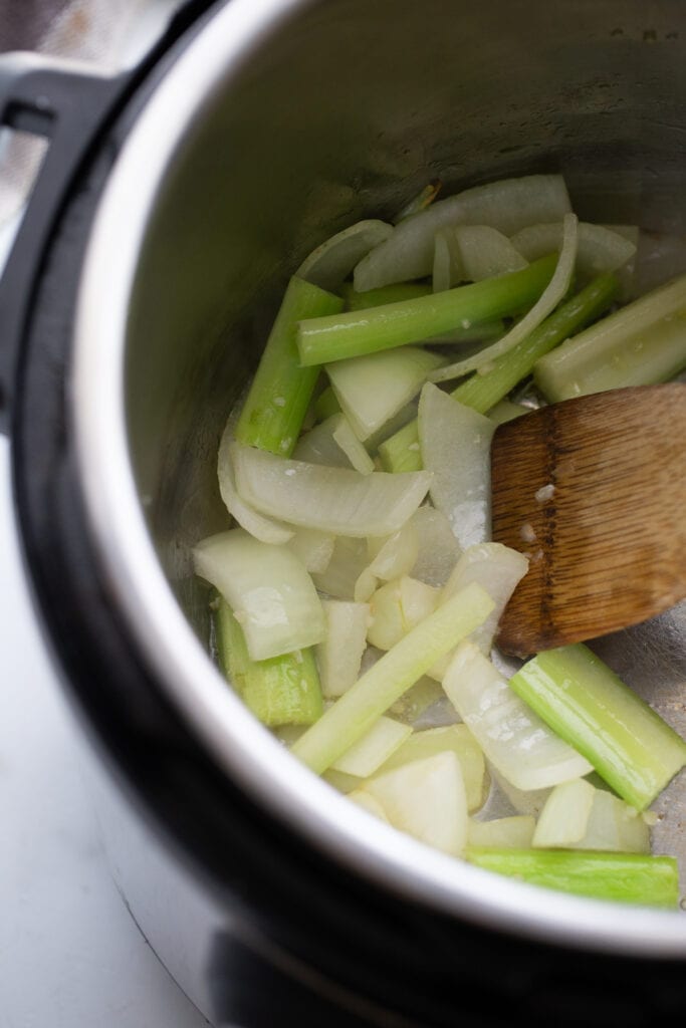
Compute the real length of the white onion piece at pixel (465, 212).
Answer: 6.2 centimeters
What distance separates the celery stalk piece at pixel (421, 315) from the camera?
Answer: 40.5 centimeters
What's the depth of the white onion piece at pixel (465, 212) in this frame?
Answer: 41.6 centimeters
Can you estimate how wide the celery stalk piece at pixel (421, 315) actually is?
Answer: 1.1 centimeters
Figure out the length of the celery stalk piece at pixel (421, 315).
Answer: 7.0 centimeters
